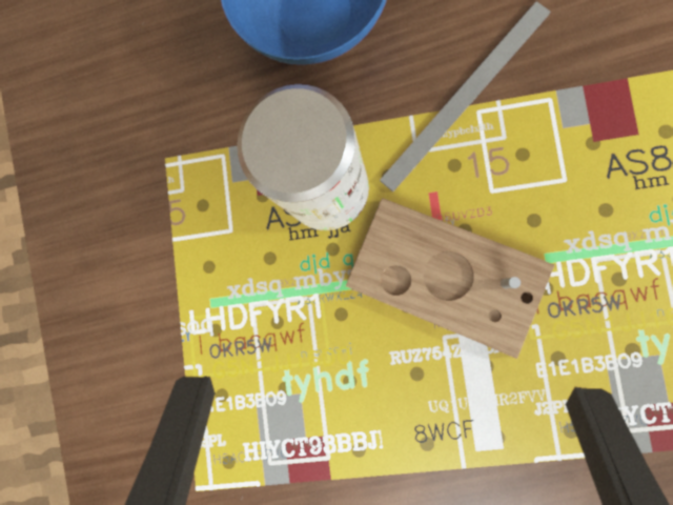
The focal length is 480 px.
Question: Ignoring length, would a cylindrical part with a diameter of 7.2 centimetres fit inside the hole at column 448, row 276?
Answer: no

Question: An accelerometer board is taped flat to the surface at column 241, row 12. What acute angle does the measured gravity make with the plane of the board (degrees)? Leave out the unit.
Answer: 33

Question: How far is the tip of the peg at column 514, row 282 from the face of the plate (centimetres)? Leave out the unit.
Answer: 2.8

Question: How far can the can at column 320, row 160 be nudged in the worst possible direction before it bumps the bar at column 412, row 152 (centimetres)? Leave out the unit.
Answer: 0.9

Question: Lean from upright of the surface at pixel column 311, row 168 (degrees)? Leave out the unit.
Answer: 90

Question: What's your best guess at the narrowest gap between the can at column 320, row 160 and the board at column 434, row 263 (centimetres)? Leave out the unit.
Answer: 1.1

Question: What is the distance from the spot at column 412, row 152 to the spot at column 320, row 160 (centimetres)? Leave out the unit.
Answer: 13.4

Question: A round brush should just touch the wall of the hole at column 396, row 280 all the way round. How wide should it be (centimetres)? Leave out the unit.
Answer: 2.3

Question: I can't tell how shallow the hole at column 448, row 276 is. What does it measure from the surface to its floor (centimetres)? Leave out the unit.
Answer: 0.4

